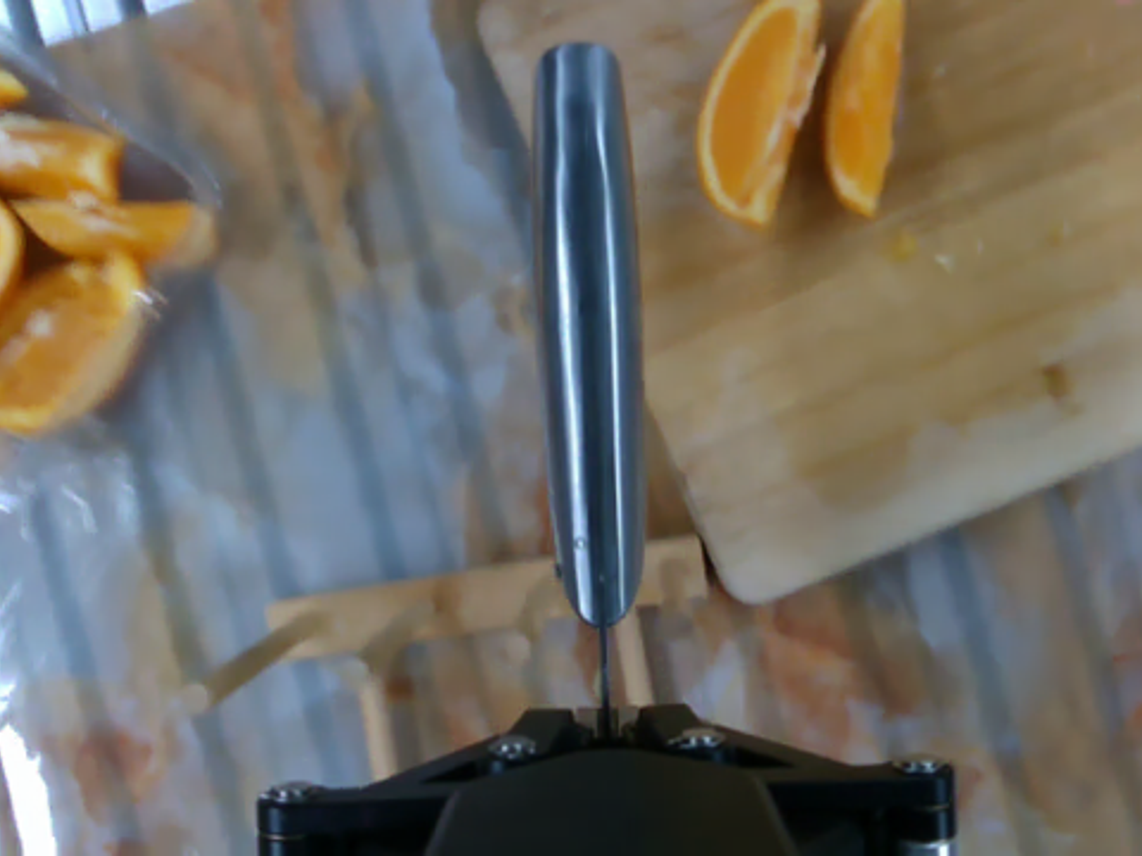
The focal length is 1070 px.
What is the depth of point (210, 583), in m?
0.401
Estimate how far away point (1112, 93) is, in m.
0.374
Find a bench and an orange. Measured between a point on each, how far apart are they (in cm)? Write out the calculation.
Bench: pixel (343, 407), depth ≈ 39.8 cm
Orange: pixel (802, 101), depth ≈ 35.2 cm
Offset in the image plane ≈ 19.0 cm
Depth offset = 39.8 - 35.2 = 4.6 cm
Distance = √(offset in the image plane² + depth offset²) = √(19.0² + 4.6²) = 19.5 cm
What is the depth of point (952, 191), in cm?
37.6
